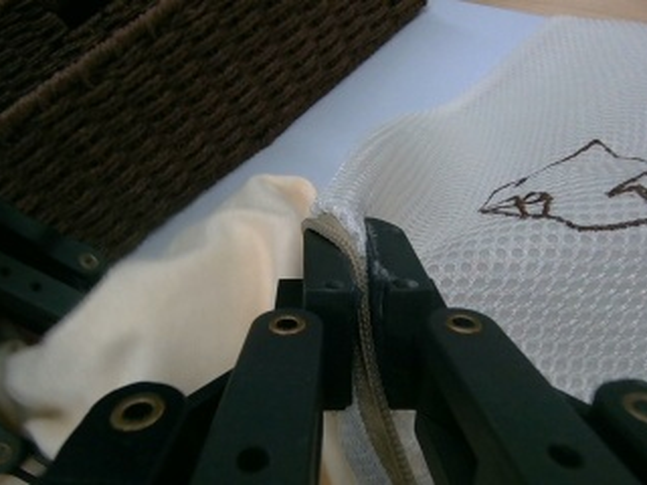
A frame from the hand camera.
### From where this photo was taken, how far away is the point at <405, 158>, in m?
0.202 m

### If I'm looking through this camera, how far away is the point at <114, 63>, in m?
0.249 m

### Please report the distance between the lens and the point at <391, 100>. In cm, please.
32.3 cm

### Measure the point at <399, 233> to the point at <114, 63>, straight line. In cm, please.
22.5 cm

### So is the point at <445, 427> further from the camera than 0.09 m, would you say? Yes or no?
no

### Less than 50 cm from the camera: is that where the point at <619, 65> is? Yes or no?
yes

